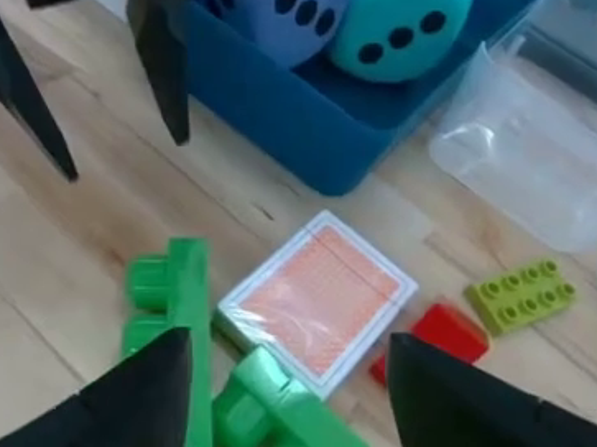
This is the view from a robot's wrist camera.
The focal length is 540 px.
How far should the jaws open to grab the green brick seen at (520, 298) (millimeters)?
About 33 millimeters.

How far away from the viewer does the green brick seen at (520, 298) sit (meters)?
About 0.309 meters.

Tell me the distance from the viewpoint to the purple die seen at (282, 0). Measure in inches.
About 11.9 inches.

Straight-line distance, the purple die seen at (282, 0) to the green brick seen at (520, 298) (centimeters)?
About 21.9 centimeters.

